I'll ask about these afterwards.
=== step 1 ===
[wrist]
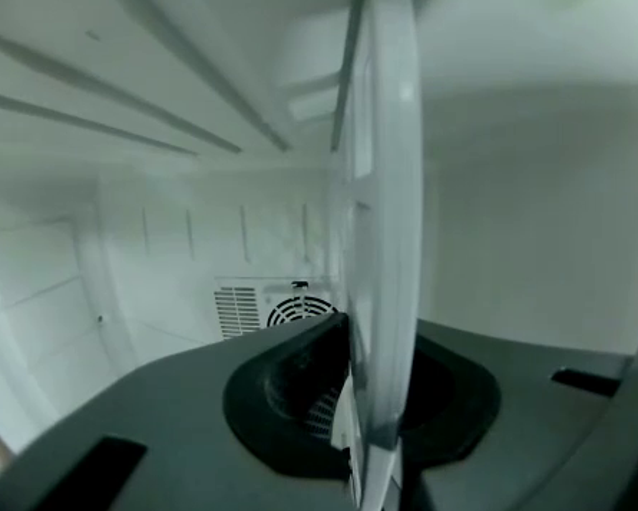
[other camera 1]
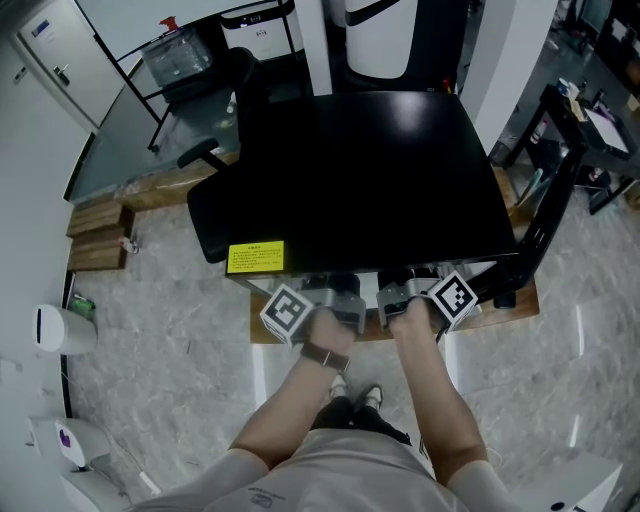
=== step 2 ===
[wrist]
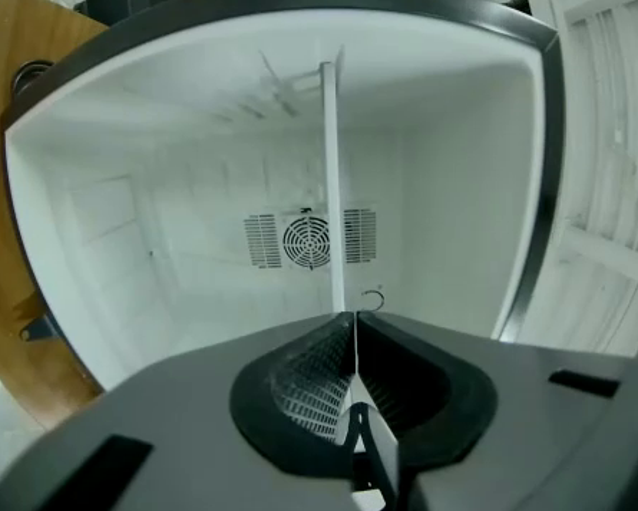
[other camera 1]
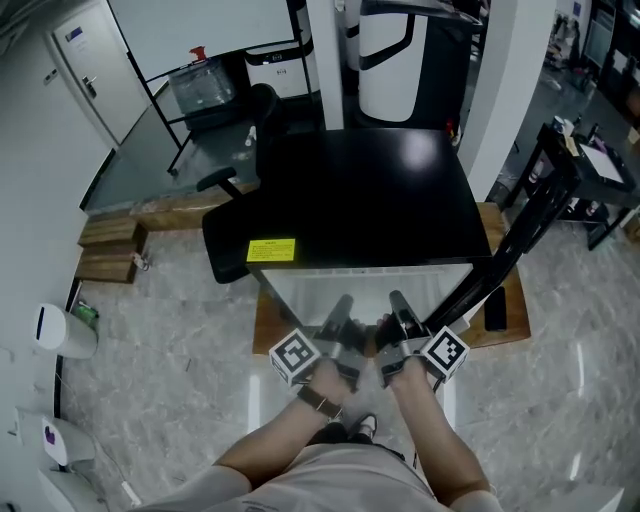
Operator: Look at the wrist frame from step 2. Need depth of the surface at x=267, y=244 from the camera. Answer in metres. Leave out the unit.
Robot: 0.317
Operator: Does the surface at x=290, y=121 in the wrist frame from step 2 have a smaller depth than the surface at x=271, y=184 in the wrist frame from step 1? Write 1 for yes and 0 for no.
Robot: 0
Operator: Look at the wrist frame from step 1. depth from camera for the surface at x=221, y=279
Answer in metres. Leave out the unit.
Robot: 0.213
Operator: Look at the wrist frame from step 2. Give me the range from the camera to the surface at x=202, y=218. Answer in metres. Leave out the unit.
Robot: 0.306
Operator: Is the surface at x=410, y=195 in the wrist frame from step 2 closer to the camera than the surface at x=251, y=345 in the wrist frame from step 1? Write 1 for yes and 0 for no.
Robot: 0
